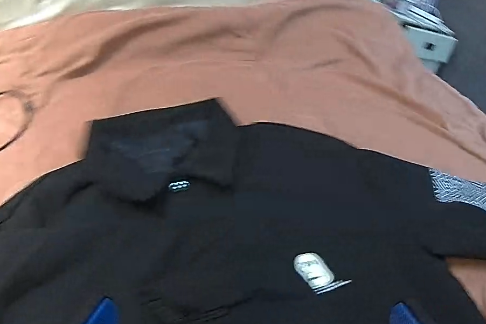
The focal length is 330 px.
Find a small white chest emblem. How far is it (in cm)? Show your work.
Pixel: (313, 271)
Edges: (299, 254), (331, 289)
Apparent size = √((331 - 299)² + (289 - 254)²) = 47 px
Physical size ≈ 4.5 cm
Distance from the camera = focal length × physical size / apparent size = 330 × 4.5 / 47 = 31.6 cm
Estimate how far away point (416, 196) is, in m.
0.383
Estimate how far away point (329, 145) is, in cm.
42.0
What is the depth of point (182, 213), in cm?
32.6
